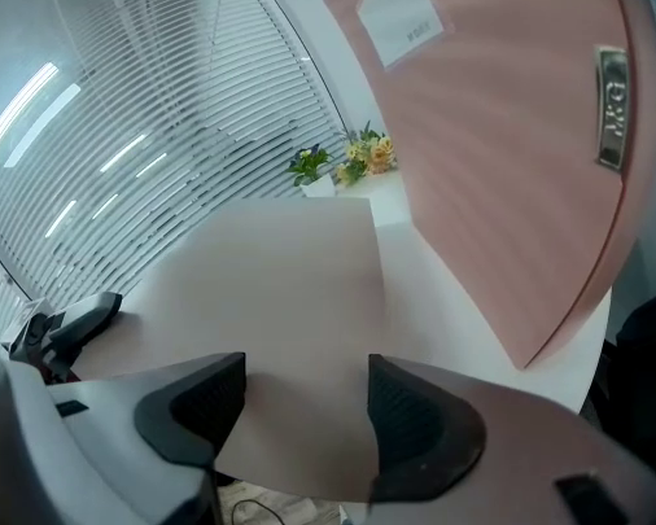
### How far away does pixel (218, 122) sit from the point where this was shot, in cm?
38.8 cm

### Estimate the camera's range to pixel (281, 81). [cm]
43.1 cm

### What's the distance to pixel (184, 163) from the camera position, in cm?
37.8 cm

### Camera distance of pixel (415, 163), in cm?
18.2 cm

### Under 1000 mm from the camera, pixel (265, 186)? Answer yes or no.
yes

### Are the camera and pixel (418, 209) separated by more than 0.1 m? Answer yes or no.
yes

